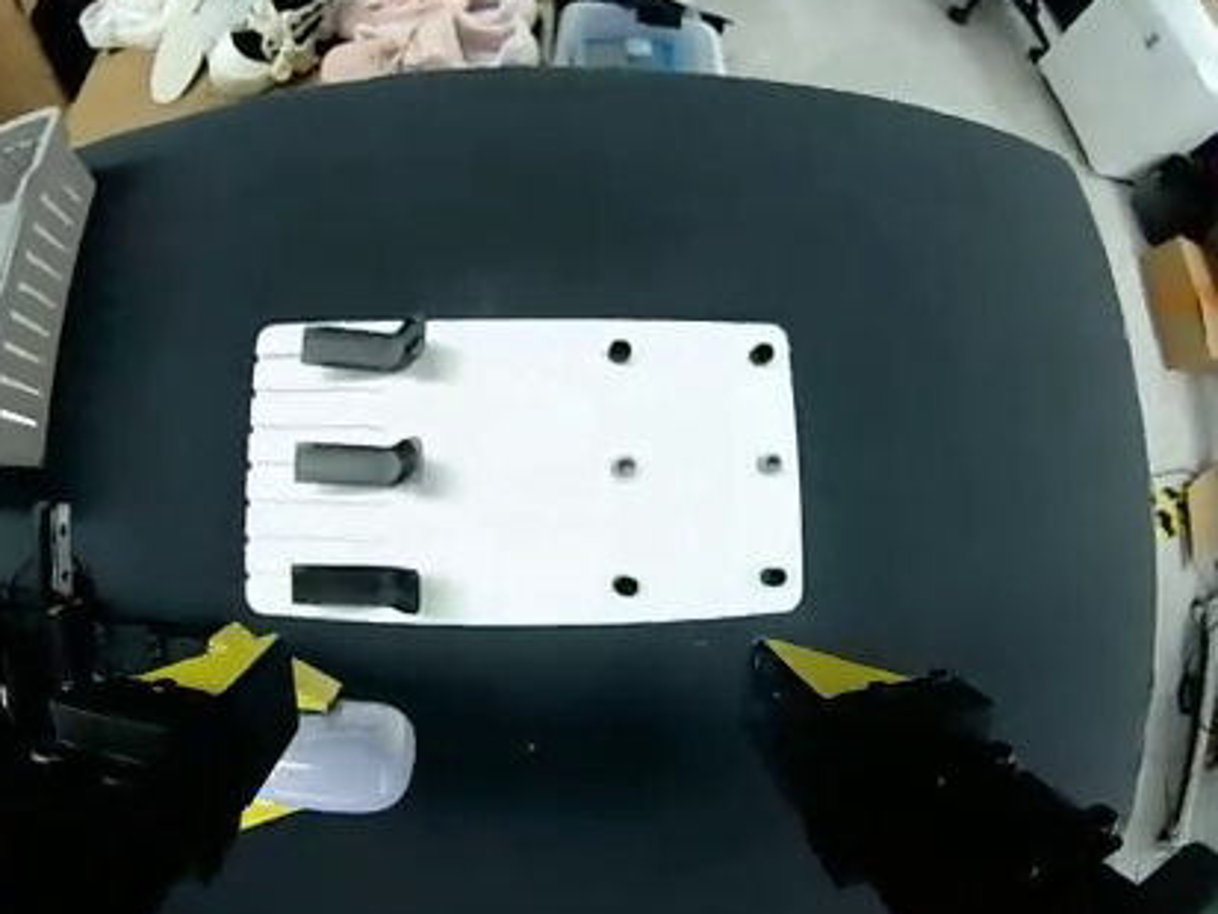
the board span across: 161 mm.
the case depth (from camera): 141 mm.
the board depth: 323 mm.
